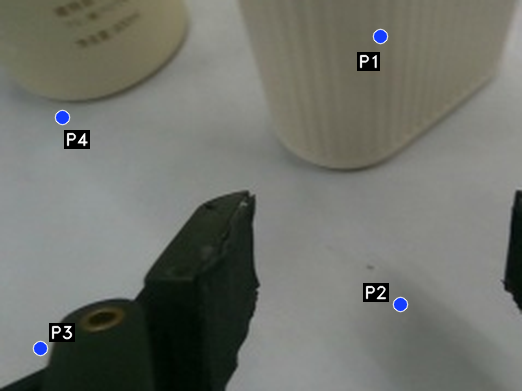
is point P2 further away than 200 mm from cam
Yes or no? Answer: no
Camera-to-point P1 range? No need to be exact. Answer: 117 mm
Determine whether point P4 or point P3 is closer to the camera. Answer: point P3
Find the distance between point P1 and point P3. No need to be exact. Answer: 132 mm
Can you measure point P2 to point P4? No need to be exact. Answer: 150 mm
